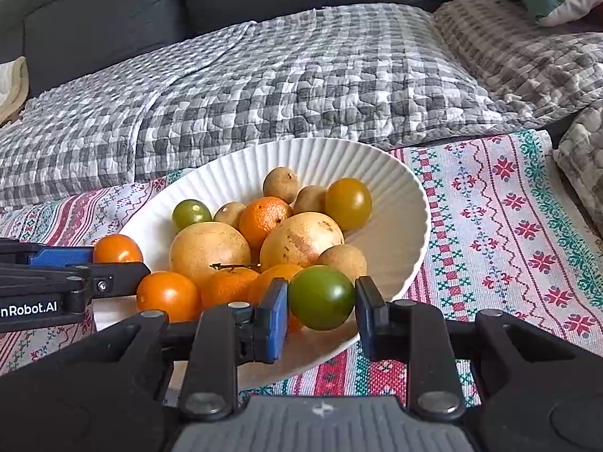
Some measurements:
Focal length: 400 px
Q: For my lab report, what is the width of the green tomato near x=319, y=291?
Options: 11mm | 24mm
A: 24mm
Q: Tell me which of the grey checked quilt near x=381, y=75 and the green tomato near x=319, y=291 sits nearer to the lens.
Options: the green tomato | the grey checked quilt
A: the green tomato
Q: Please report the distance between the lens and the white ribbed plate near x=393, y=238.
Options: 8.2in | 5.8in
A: 8.2in
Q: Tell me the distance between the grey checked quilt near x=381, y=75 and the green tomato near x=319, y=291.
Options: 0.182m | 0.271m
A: 0.271m
